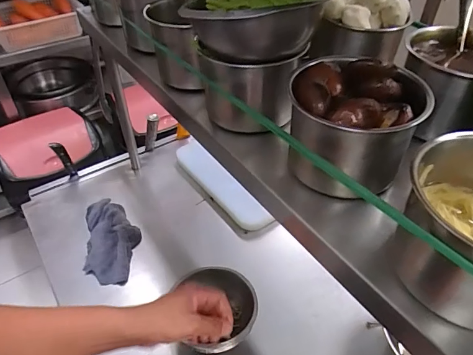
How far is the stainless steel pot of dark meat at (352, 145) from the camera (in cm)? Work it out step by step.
Edges: (292, 106), (435, 106)
True span: about 13.3 cm
Span in the image = 435 - 292 = 143 px
Focal length: about 380 px
Distance = focal length * true span / span in the image = 380 * 13.3 / 143 = 35.3 cm
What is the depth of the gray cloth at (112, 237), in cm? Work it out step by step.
Edges: (109, 198), (105, 285)
True span: about 19.0 cm
Span in the image = sqrt((109 - 105)^2 + (285 - 198)^2) = 87 px
Distance = focal length * true span / span in the image = 380 * 19.0 / 87 = 83.0 cm
